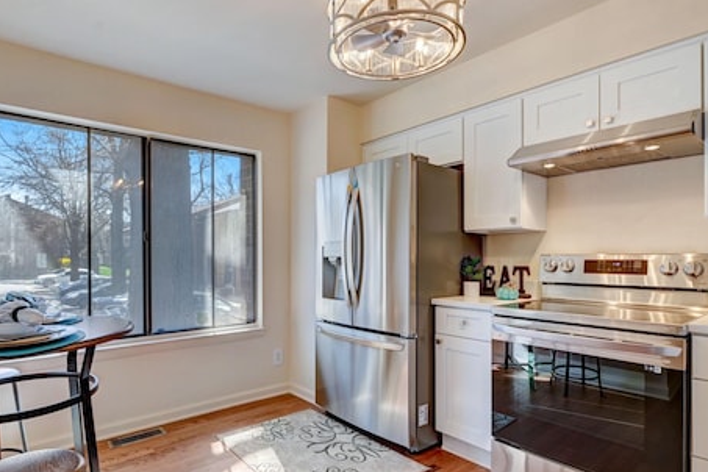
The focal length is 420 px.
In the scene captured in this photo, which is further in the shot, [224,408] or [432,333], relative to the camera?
[224,408]

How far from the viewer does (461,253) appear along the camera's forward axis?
297cm

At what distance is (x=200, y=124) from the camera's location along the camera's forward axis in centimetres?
332

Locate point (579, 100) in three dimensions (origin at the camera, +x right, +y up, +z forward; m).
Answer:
(1.24, 0.75, 2.48)

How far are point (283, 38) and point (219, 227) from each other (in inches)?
62.4

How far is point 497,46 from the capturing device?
280 cm

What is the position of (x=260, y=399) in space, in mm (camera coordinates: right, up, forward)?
(-829, -1431, 3502)

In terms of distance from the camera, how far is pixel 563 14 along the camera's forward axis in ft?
8.20

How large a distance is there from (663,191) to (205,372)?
10.7 feet

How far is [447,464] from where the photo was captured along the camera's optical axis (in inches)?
98.7

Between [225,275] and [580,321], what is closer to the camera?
[580,321]

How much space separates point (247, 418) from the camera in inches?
122

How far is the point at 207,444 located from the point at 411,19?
106 inches

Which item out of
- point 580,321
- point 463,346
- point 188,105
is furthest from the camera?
point 188,105

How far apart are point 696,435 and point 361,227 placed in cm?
196

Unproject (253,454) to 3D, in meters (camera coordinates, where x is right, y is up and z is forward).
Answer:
(-0.64, -1.38, 2.51)

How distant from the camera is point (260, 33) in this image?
8.38 ft

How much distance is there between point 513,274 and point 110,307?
9.36ft

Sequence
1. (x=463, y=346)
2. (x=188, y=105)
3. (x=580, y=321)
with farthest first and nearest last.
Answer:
(x=188, y=105), (x=463, y=346), (x=580, y=321)

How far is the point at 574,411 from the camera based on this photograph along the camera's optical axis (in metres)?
2.06

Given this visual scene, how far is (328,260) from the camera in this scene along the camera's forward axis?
3176mm

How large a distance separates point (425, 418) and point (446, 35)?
2180mm

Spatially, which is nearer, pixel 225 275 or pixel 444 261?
pixel 444 261
